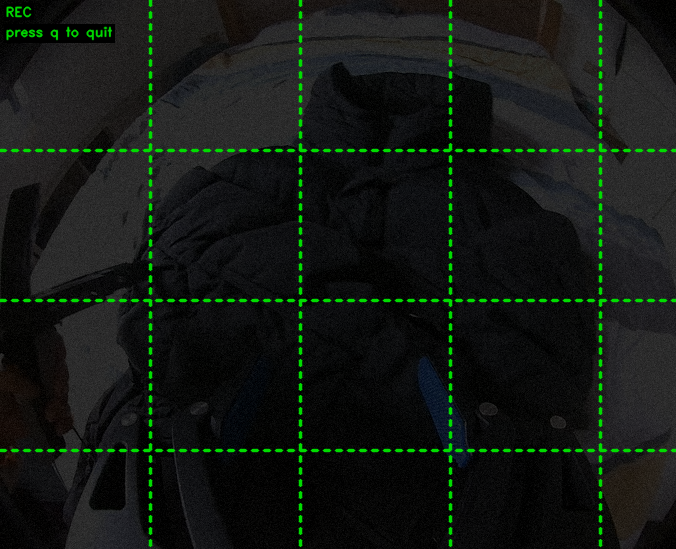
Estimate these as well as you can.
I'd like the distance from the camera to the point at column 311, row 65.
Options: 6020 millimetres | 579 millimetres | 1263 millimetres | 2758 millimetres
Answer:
579 millimetres
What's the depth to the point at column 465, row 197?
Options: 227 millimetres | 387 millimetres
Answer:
227 millimetres
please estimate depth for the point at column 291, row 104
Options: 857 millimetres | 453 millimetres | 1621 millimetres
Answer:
453 millimetres
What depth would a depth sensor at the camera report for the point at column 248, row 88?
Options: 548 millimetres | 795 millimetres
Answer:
548 millimetres
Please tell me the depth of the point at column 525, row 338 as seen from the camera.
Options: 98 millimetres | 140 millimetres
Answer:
140 millimetres
